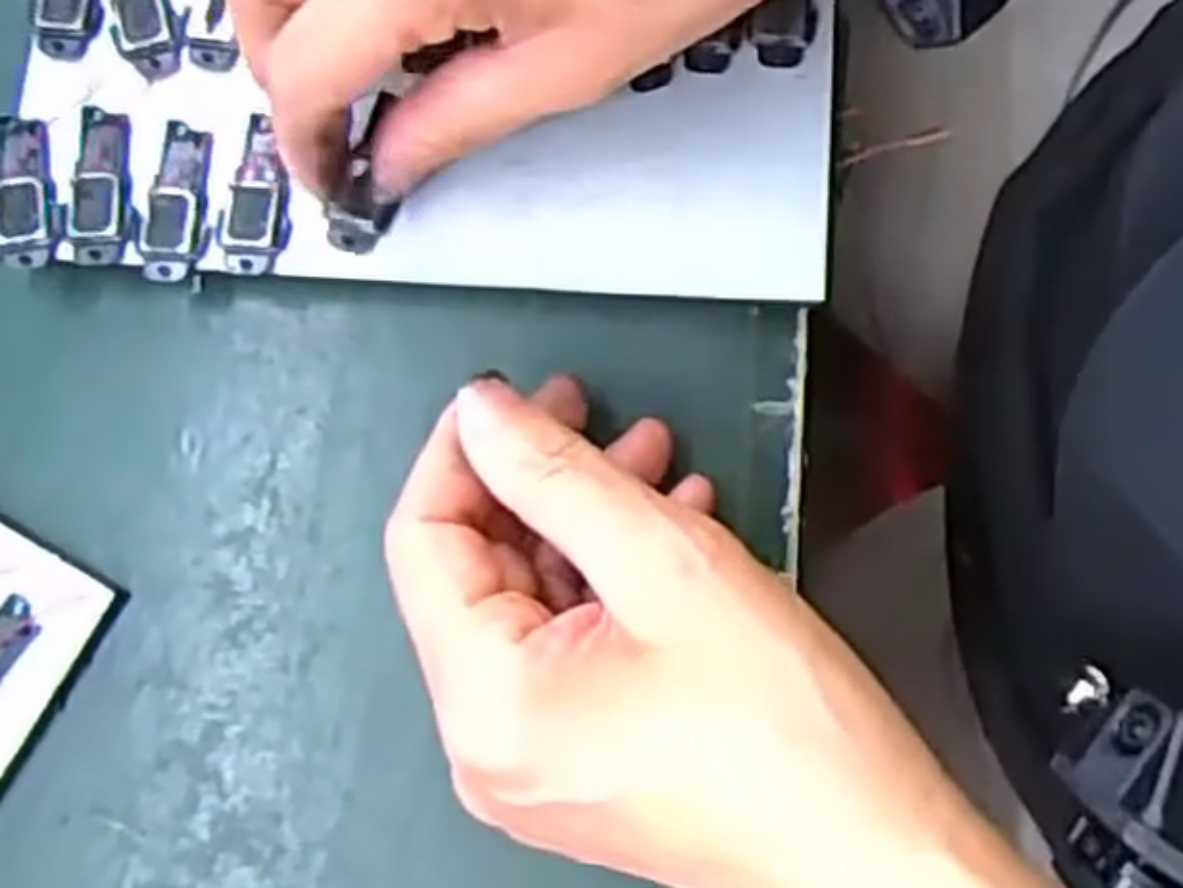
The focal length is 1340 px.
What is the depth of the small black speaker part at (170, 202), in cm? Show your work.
Opposite edges: (186, 124), (159, 282)
Physical span ≈ 3.9 cm
Span in the image = √((186 − 159)² + (282 − 124)²) = 160 px
Depth = focal length × physical span ÷ span in the image = 1340 × 3.9 ÷ 160 = 32.7 cm
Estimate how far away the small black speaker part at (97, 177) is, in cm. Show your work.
Opposite edges: (100, 109), (96, 265)
Physical span ≈ 3.8 cm
Span in the image = √((100 − 96)² + (265 − 109)²) = 156 px
Depth = focal length × physical span ÷ span in the image = 1340 × 3.8 ÷ 156 = 32.6 cm
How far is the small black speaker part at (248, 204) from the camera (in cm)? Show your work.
Opposite edges: (269, 118), (234, 274)
Physical span ≈ 3.9 cm
Span in the image = √((269 − 234)² + (274 − 118)²) = 160 px
Depth = focal length × physical span ÷ span in the image = 1340 × 3.9 ÷ 160 = 32.7 cm
